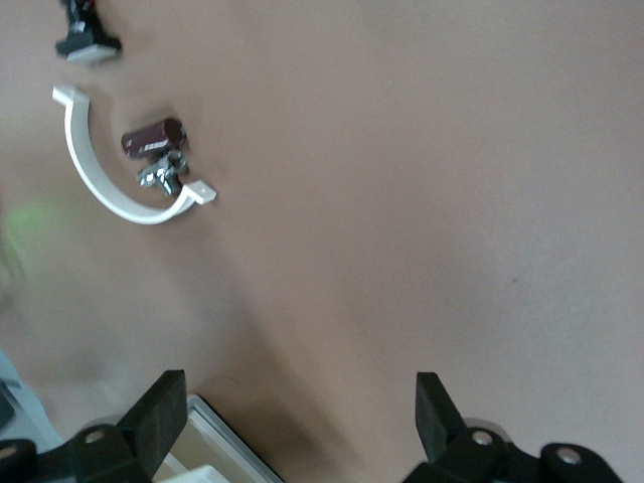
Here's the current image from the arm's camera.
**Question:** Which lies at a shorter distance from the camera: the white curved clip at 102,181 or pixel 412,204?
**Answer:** pixel 412,204

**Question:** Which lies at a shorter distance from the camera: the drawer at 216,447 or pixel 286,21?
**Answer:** pixel 286,21

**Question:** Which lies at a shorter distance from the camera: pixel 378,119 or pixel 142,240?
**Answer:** pixel 378,119

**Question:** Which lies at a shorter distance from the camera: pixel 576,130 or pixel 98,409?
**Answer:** pixel 576,130

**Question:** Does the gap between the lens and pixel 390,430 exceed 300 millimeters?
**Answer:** yes

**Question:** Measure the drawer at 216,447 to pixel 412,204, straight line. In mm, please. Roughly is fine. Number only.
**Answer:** 469

